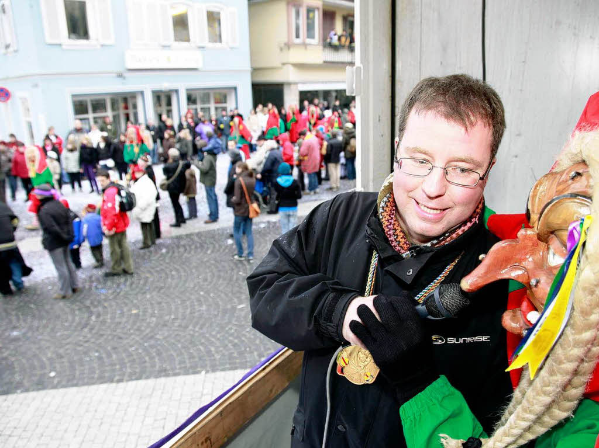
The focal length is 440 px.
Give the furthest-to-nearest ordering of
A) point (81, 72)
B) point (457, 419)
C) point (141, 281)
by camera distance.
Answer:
1. point (81, 72)
2. point (141, 281)
3. point (457, 419)

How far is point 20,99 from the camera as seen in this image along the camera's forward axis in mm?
15578

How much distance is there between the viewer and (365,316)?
1.22 metres

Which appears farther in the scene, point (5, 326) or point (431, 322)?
point (5, 326)

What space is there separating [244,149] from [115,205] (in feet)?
23.9

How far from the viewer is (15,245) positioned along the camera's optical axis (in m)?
6.44

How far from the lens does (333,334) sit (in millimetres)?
1347

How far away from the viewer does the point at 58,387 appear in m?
4.59

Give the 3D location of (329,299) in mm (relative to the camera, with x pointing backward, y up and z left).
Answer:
(-1382, -240, -93)

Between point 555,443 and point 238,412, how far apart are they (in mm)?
1574

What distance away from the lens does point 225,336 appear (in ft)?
17.8

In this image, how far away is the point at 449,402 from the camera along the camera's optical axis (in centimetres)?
122

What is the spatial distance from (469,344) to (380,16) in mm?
1866

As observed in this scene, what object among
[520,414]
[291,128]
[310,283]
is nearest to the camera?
[520,414]

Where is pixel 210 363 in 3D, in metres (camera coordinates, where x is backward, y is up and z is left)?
(-4.93, -1.58, 1.01)

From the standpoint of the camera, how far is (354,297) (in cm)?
136

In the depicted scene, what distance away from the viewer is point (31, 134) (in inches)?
615

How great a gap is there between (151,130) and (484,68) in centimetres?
1543

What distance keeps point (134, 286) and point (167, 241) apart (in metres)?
1.99

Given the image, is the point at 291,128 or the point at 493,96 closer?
the point at 493,96

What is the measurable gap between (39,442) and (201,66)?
17489 mm

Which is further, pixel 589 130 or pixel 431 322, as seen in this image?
pixel 431 322

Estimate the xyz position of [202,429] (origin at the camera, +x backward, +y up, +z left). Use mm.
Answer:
(-2033, -956, 449)
